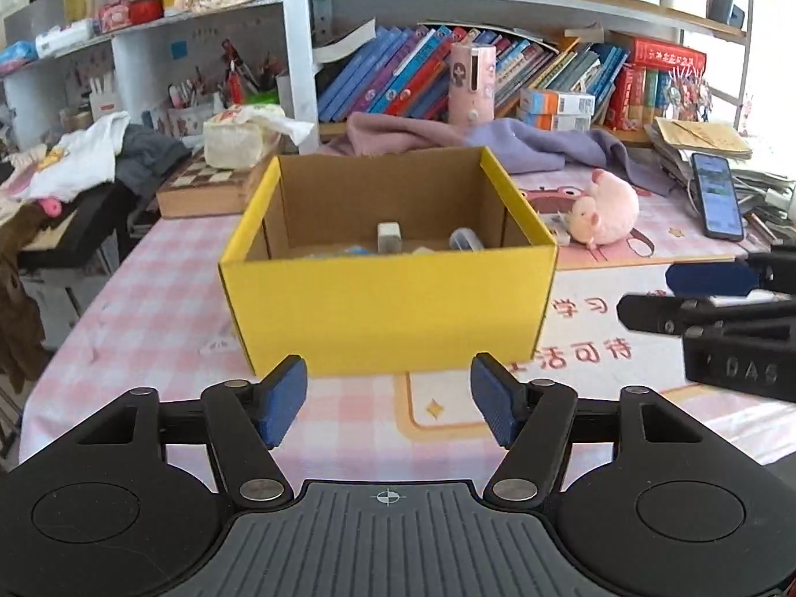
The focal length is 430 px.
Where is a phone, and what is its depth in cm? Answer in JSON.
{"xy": [721, 213], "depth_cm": 52.5}
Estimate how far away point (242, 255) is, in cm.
31.9
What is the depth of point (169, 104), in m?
0.86
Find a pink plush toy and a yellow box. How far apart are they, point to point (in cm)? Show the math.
Pink plush toy: pixel (602, 218), depth ≈ 47.5 cm
Yellow box: pixel (399, 312), depth ≈ 31.2 cm
Offset across the image ≈ 26.3 cm
Depth offset = 47.5 - 31.2 = 16.3 cm
Straight-line distance = √(offset across the image² + depth offset²) = √(26.3² + 16.3²) = 30.9 cm
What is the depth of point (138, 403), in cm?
8.1
